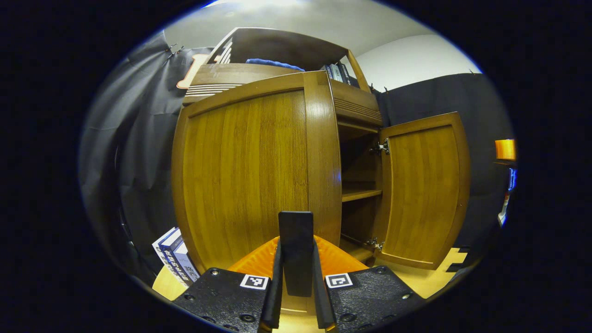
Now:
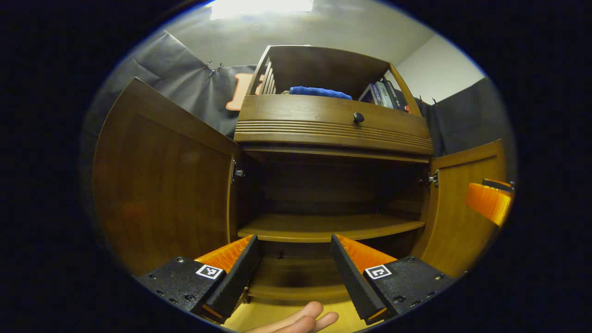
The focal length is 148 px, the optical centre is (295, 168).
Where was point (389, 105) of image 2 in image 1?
[340, 81]
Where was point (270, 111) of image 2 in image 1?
[224, 76]
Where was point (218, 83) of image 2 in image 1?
[175, 64]
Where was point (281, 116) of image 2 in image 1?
[235, 80]
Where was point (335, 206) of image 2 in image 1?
hidden
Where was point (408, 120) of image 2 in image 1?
[358, 94]
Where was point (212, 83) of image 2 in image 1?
[168, 65]
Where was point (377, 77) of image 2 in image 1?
[333, 61]
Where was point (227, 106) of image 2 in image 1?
[178, 85]
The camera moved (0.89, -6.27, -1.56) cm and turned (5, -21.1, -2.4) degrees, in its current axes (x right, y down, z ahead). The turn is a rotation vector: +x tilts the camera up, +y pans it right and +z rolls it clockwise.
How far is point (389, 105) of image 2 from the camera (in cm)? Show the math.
Same point in image 1: (340, 81)
Lens distortion: too large to triangulate
Depth by eye ≈ 43.8 cm
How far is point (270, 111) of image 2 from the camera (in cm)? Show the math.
Same point in image 1: (224, 76)
Lens distortion: too large to triangulate
Depth by eye ≈ 30.9 cm
